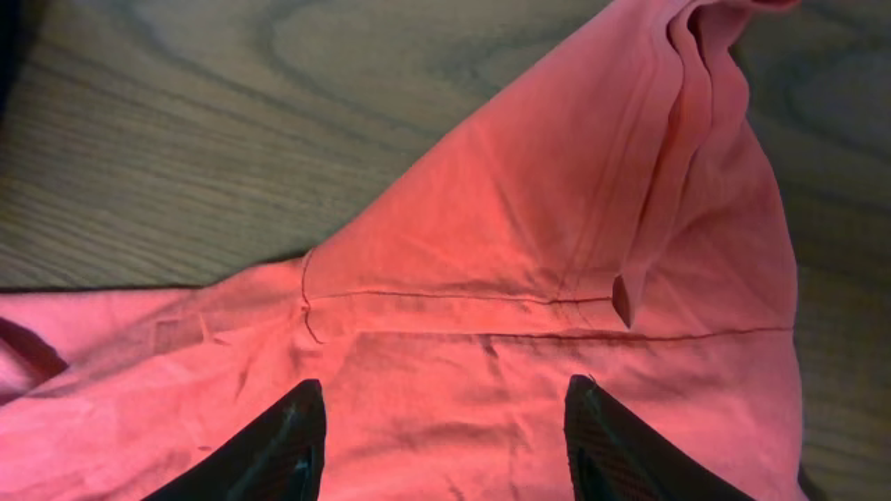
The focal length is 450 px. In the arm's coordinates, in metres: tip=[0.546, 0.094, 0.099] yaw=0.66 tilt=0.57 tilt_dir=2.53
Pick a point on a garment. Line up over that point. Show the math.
Garment: pixel (571, 249)
Where the gripper would land: (485, 357)
Offset right in the picture ≈ 0.035 m
Offset up in the picture ≈ 0.045 m
Picture right, in the arm's axes = (cos(yaw), sin(yaw)) = (cos(0.66), sin(0.66)) = (0.790, 0.613)
Picture up, in the arm's axes = (-sin(yaw), cos(yaw)) = (-0.613, 0.790)
Move = offset right × picture right + offset up × picture up = 0.035 × (0.790, 0.613) + 0.045 × (-0.613, 0.790) = (0.000, 0.057) m
Goal = tip + move = (0.546, 0.094) + (0.000, 0.057) = (0.546, 0.151) m
Length of the move = √(0.000² + 0.057²) = 0.057 m
Lined up to begin with (within 0.02 m)? 0.057 ≥ 0.02, so no
